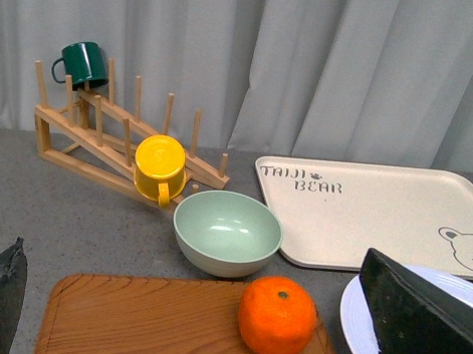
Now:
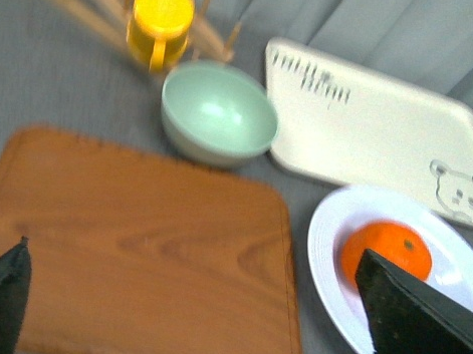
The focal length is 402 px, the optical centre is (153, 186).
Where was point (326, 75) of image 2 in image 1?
[315, 176]
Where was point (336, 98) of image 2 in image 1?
[331, 193]
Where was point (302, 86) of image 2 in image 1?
[296, 190]
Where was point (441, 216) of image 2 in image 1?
[465, 277]
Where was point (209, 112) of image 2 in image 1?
[218, 231]
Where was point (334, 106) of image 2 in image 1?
[331, 200]
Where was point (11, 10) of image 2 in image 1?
[36, 185]
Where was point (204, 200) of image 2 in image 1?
[233, 310]
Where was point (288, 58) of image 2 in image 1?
[277, 170]
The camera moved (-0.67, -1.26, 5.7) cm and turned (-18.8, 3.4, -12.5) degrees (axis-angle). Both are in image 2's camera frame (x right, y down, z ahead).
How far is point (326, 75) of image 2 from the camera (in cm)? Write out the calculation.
Same point in image 1: (315, 176)
Lens distortion: small
Corrected for the turn = (315, 176) rotated by (18.8, -3.4, 12.5) degrees = (308, 76)
Shift in x = 308 - 326 = -18 px
Pixels from centre = 308 - 153 = 155 px
Depth = (focal length * move right - pixels from centre * move ahead) / shift = (402 * (-0.67) - 155 * 5.7) / (-18) = (-269.34 - 883.5) / (-18) = -1152.84 / (-18) = 64.0 cm
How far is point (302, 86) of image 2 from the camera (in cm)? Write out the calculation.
Same point in image 1: (296, 190)
Lens distortion: small
Corrected for the turn = (296, 190) rotated by (18.8, -3.4, 12.5) degrees = (285, 86)
Shift in x = 285 - 302 = -17 px
Pixels from centre = 285 - 153 = 132 px
Depth = (focal length * move right - pixels from centre * move ahead) / shift = (402 * (-0.67) - 132 * 5.7) / (-17) = (-269.34 - 752.4) / (-17) = -1021.74 / (-17) = 60.1 cm
